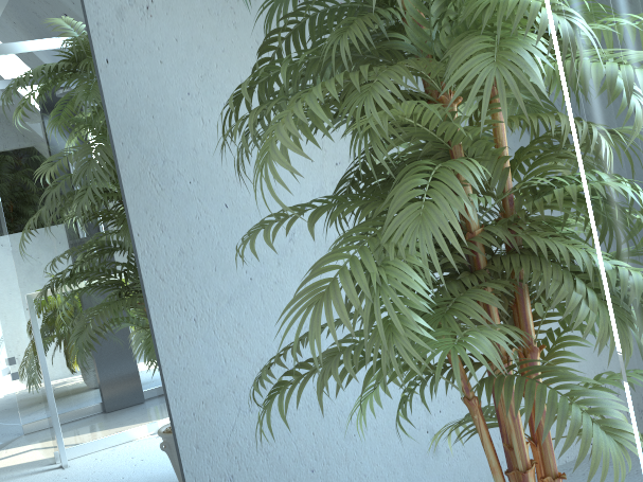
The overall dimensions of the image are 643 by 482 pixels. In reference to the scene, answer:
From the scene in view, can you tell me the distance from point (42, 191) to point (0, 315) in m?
0.35

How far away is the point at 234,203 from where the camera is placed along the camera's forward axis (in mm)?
2726

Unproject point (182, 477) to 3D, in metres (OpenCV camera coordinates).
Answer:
(-0.39, 0.66, 2.64)

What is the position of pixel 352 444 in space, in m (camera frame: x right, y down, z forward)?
(0.09, 0.61, 2.86)

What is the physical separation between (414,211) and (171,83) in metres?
1.32

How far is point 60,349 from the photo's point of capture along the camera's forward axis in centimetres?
250

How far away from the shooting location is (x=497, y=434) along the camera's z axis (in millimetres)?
3101

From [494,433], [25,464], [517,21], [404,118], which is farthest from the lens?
[494,433]

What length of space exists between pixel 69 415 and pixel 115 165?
0.69 m

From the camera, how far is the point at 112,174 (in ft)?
8.47

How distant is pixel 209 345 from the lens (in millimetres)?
2671

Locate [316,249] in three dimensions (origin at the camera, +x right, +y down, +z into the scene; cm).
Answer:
(-2, 3, 284)

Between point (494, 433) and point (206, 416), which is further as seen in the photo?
point (494, 433)

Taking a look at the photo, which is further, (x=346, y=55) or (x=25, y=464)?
(x=25, y=464)

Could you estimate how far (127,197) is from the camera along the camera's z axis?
2583mm

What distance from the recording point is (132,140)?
2.60m

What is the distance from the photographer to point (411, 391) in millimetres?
1909

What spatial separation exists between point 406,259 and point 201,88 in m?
1.36

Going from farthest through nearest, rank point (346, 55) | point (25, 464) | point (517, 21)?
1. point (25, 464)
2. point (346, 55)
3. point (517, 21)

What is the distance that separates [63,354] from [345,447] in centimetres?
90

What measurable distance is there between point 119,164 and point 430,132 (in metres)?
1.18

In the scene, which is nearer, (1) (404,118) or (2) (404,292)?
(2) (404,292)

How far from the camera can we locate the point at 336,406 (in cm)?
285
